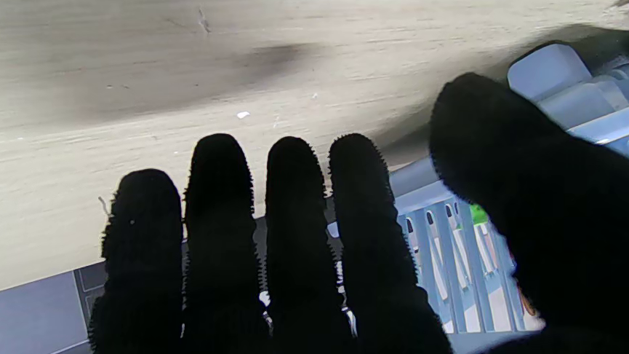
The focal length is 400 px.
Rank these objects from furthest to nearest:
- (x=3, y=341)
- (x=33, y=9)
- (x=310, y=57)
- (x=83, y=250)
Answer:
1. (x=3, y=341)
2. (x=83, y=250)
3. (x=310, y=57)
4. (x=33, y=9)

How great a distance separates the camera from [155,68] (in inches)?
5.02

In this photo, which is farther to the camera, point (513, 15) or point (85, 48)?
point (513, 15)

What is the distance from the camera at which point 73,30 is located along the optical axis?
0.324 feet

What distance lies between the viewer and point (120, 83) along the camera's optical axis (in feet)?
0.421

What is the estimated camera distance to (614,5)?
0.226 metres

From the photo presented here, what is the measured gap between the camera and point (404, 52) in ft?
0.614

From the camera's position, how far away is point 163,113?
159 mm

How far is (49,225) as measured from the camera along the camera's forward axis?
0.809 ft

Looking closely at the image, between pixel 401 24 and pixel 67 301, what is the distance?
53.8 cm

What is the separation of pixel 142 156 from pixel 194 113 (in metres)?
0.045

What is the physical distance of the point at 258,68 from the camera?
0.499ft

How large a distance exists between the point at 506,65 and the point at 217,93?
0.196 m

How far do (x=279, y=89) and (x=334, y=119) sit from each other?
72 millimetres

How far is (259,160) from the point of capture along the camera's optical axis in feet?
0.893

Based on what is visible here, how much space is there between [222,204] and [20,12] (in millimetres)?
65

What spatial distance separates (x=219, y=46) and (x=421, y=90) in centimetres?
15.7

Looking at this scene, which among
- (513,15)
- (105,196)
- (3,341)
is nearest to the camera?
(513,15)

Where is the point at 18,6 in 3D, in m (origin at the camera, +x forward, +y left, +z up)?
(0.085, 0.067, 0.039)

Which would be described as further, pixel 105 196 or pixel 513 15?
pixel 105 196

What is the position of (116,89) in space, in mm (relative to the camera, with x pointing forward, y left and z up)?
(131, 68, 30)

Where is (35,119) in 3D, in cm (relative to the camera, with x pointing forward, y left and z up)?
(13.1, 9.6, 2.0)

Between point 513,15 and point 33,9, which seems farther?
point 513,15
